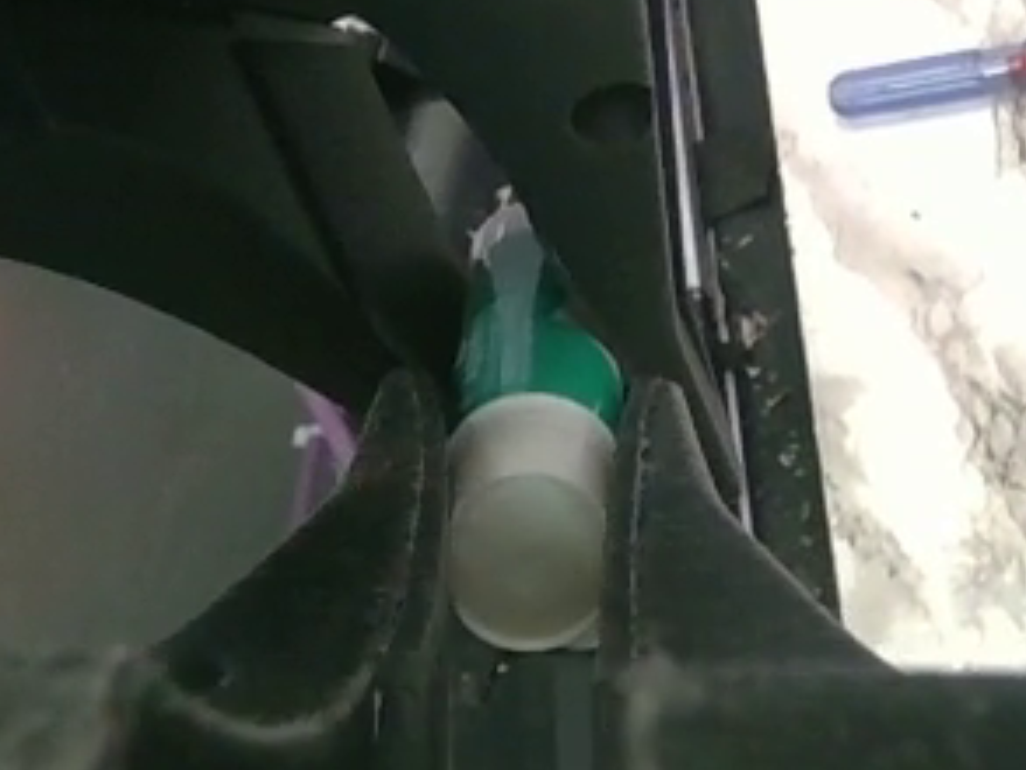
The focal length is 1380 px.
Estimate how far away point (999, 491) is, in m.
0.383
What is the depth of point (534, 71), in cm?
11.7
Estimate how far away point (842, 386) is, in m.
0.421
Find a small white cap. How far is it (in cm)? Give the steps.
Location: (527, 453)
Edges: (530, 393), (530, 649)
Span in pixels = 649 - 393 = 256 px
Actual span ~ 2.3 cm
Depth = focal length * actual span / span in pixels = 1380 * 2.3 / 256 = 12.4 cm
